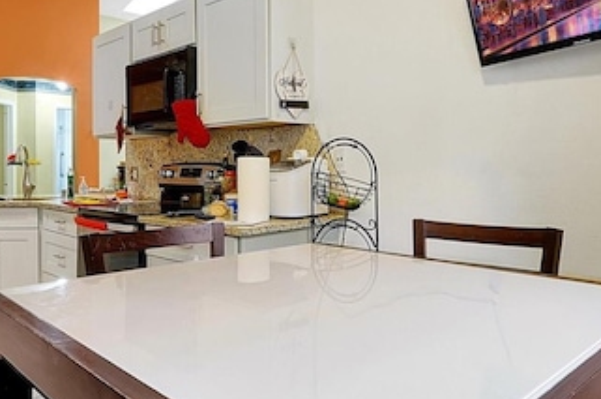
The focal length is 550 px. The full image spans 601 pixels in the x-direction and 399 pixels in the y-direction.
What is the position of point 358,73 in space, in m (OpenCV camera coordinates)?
(0.28, -0.61, 2.67)

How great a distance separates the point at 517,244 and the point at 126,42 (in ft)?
10.9

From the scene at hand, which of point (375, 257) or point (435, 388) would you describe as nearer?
point (435, 388)

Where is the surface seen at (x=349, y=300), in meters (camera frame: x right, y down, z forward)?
(0.09, 0.20, 1.05)

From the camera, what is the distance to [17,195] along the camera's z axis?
509 centimetres

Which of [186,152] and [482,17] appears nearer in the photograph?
[482,17]

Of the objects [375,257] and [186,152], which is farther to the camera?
[186,152]

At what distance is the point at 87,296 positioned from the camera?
108cm

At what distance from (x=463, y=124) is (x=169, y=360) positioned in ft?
5.98

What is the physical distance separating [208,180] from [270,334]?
2497 millimetres

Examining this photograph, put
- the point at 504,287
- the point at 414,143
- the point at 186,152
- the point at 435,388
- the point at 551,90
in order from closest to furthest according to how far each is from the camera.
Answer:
the point at 435,388, the point at 504,287, the point at 551,90, the point at 414,143, the point at 186,152

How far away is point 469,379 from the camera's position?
2.09 ft

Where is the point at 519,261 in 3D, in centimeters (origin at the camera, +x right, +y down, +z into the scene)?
(85, 24, 209)

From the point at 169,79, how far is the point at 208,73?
340mm

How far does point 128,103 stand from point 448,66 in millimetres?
2363

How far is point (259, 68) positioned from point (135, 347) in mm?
2219

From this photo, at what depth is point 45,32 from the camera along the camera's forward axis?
5871mm

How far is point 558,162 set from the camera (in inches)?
77.2

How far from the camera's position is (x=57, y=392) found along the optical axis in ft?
2.51

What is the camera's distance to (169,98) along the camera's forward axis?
3351 mm

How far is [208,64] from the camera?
3.15 meters

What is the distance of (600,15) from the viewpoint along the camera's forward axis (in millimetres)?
1781

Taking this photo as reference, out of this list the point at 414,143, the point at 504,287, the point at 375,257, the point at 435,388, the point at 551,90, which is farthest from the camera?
the point at 414,143
